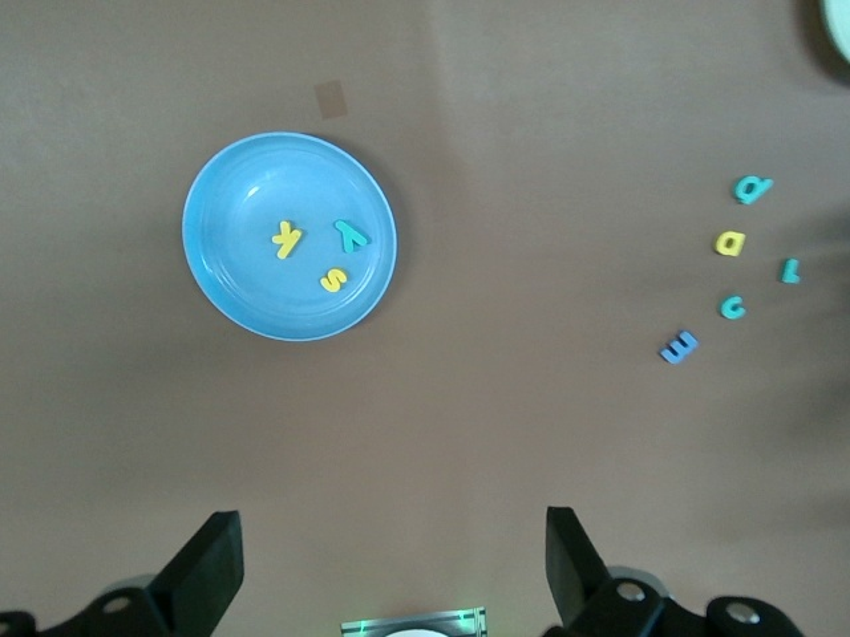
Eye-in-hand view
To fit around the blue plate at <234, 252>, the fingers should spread 19.6 centimetres.
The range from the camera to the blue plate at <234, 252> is 49.6 centimetres.
